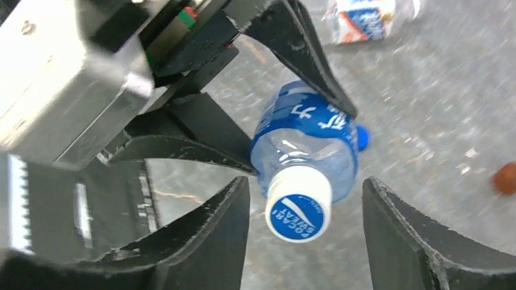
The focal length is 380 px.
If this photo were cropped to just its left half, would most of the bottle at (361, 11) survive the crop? No.
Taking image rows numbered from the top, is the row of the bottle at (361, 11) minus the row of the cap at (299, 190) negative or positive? Negative.
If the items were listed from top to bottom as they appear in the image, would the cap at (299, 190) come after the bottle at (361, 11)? Yes.
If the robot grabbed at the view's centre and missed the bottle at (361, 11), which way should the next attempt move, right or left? Right.
